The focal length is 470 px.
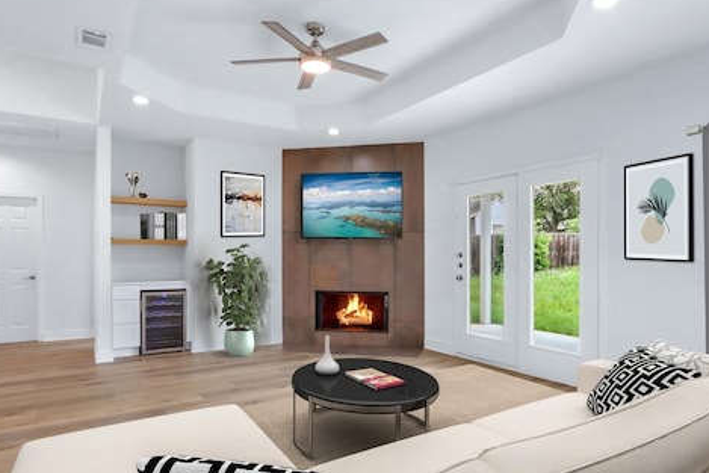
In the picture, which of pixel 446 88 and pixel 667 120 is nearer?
pixel 667 120

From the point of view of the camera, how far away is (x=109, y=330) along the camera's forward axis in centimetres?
524

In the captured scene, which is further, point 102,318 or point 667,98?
point 102,318

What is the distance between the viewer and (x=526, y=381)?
4.01 m

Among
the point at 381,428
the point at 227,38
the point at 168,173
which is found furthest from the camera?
the point at 168,173

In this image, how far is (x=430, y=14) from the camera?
330 centimetres

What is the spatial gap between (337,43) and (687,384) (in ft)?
11.1

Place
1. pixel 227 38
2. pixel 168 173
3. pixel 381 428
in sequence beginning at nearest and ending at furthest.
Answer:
1. pixel 381 428
2. pixel 227 38
3. pixel 168 173

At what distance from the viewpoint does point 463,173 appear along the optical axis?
202 inches

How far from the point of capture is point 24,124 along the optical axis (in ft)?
17.6

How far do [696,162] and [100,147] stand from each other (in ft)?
18.3

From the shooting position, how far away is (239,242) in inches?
234

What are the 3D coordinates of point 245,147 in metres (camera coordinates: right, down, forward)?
(-1.32, -1.09, 6.01)

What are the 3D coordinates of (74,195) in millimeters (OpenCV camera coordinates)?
(-3701, -526, 6648)

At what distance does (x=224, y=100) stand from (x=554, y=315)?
3.89 meters

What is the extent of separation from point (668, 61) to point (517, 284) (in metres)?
2.16

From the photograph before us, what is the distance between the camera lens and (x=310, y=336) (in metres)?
6.01

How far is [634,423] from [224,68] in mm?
4301

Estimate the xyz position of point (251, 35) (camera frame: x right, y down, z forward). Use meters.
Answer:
(-0.76, -1.50, 3.71)

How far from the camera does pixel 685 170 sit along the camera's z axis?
3093mm

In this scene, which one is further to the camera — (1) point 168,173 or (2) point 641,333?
(1) point 168,173

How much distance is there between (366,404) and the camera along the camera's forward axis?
2360 mm

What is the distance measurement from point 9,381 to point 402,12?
4523mm
